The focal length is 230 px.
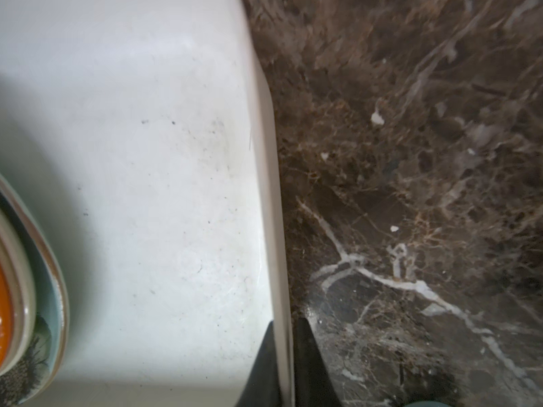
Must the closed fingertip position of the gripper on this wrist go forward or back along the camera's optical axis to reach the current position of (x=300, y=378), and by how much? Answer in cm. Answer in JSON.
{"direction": "back", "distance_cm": 3.1}

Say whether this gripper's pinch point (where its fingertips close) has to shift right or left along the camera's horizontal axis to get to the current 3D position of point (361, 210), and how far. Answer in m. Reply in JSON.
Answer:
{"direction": "right", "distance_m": 0.044}

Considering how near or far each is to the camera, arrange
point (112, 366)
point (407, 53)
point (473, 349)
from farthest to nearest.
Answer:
point (112, 366), point (473, 349), point (407, 53)

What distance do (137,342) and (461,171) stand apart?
0.227 meters

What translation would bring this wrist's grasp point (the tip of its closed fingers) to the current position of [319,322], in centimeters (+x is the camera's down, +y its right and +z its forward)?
(2.2, 2.5, 5.1)

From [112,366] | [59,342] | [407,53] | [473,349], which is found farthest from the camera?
[112,366]

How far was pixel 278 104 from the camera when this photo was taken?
119mm

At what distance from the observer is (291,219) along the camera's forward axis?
0.435ft

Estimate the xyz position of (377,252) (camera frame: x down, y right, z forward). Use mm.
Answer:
(27, 62, 129)

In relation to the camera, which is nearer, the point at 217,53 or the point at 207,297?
the point at 217,53

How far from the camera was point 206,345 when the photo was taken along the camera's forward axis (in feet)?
0.525

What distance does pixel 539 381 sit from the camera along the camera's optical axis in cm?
13.0

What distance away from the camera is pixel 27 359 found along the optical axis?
0.168 meters

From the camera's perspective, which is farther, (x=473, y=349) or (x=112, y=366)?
(x=112, y=366)

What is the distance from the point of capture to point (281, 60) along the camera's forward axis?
114mm

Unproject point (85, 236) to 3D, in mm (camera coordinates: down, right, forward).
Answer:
(20, -116, 154)

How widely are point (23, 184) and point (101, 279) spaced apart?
70 mm

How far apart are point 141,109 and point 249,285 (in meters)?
0.111

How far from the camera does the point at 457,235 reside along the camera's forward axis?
0.119 m

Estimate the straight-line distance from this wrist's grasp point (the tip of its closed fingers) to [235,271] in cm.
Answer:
5.6

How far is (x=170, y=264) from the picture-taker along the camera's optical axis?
5.83 inches

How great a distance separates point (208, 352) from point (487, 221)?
187 mm

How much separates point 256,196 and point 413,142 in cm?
8.7

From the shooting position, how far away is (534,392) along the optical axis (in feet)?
0.434

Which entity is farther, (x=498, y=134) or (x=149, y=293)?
(x=149, y=293)

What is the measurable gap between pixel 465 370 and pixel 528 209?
10.1 centimetres

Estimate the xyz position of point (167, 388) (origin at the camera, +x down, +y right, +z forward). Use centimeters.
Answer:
(12.7, -7.6, 17.6)
